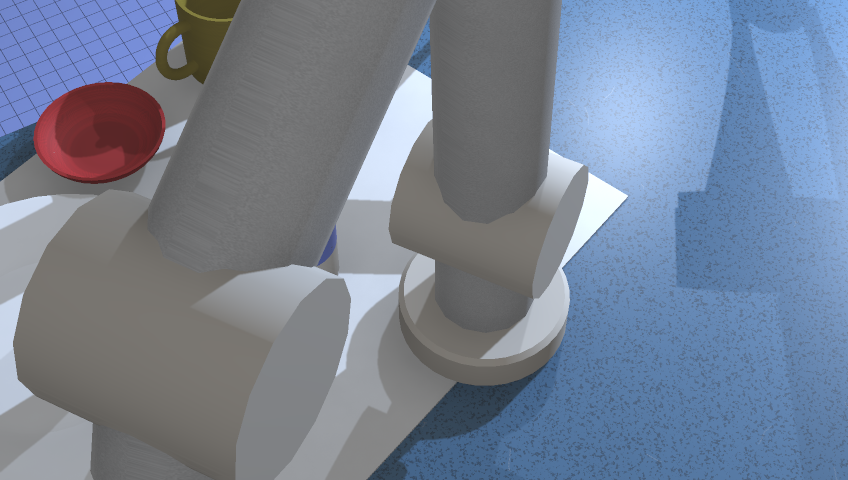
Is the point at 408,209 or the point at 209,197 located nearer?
the point at 209,197

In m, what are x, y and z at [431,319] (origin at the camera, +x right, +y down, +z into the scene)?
(0.006, 0.059, 0.997)

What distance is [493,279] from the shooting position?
91.0 centimetres

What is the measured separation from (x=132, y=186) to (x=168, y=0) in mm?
1301

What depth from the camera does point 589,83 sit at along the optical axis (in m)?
1.188

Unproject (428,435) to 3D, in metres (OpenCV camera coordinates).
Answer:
(0.003, 0.142, 0.981)

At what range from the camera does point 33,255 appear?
1.067 metres

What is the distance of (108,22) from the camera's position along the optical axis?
231.4cm

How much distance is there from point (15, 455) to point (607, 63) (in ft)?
1.975

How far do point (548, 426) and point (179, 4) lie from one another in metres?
0.465

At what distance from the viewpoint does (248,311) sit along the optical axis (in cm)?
53.1

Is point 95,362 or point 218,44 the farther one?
point 218,44

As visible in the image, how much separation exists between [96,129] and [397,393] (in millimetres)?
364

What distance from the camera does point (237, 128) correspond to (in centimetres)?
54.4

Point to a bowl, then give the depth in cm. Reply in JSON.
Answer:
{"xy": [100, 132], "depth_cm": 114.6}

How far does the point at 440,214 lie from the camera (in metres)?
0.891

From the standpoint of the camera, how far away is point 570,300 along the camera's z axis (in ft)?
3.449

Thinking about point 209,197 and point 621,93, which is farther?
point 621,93
